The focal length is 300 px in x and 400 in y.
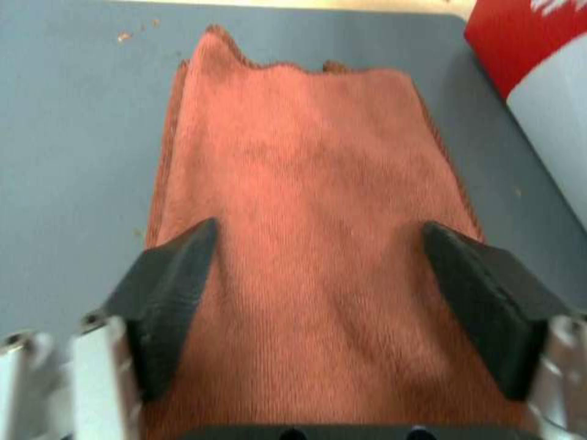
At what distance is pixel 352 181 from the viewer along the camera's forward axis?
0.162 meters

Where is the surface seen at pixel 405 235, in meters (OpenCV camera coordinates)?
(0.057, 0.005, 0.151)

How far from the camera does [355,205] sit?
6.16 inches

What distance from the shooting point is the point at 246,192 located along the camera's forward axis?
0.509ft

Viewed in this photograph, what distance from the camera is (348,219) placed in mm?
153

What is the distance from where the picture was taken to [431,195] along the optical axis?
161 mm

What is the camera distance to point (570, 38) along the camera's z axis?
6.54 inches

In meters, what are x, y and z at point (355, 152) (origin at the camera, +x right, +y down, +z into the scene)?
(0.035, -0.029, 0.168)

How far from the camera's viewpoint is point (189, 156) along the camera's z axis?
0.159 meters

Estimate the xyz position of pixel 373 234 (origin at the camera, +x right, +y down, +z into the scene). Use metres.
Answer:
(0.040, 0.005, 0.150)

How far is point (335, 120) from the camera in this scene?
176 mm

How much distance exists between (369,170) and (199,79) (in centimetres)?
10.8

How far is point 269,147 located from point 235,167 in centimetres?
2.1

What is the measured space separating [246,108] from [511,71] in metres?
0.180

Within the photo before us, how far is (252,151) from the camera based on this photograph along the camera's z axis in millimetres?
167

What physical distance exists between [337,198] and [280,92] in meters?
0.065

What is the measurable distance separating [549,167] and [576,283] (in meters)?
0.059
